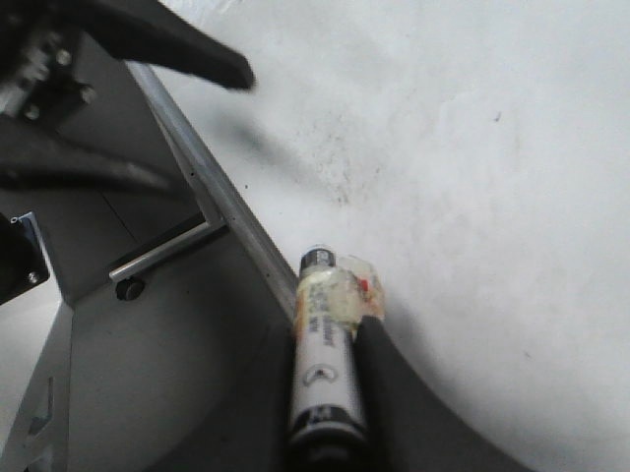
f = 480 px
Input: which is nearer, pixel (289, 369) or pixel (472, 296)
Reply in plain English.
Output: Pixel (289, 369), by the look of it.
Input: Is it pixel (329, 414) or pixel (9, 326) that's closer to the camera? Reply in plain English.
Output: Pixel (329, 414) is nearer.
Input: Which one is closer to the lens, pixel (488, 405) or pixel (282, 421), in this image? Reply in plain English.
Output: Pixel (282, 421) is closer to the camera.
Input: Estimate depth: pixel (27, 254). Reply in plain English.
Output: About 42.0 cm from the camera.
